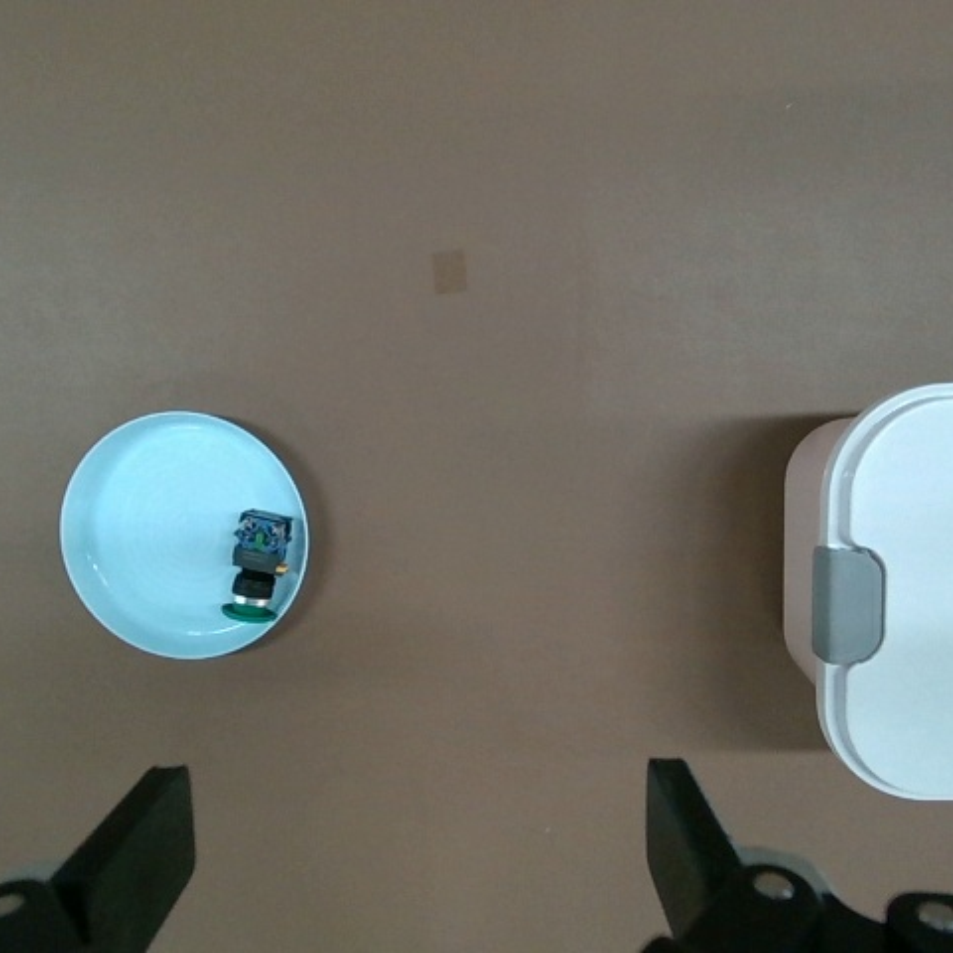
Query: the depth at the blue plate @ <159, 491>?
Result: The depth is 57.8 centimetres.
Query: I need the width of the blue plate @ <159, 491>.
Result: Somewhere near 18.5 centimetres.
